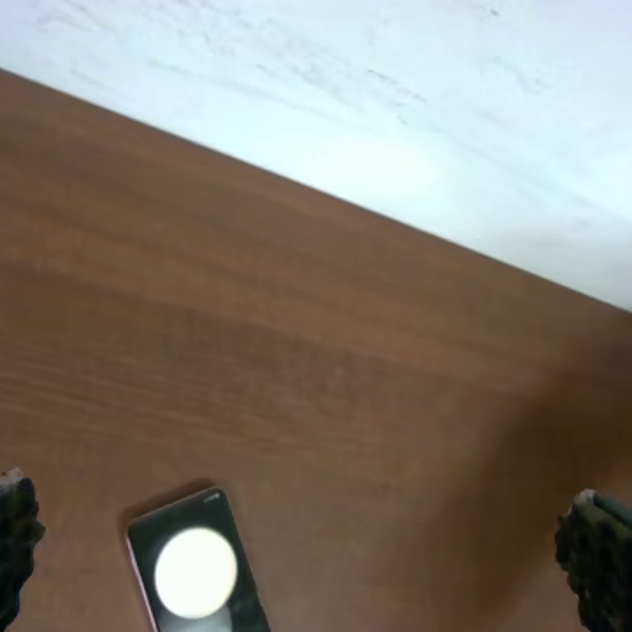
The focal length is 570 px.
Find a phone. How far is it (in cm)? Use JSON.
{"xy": [183, 541], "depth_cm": 38.4}
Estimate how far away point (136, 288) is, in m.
0.429
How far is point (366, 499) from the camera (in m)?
0.464
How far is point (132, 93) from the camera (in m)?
0.446
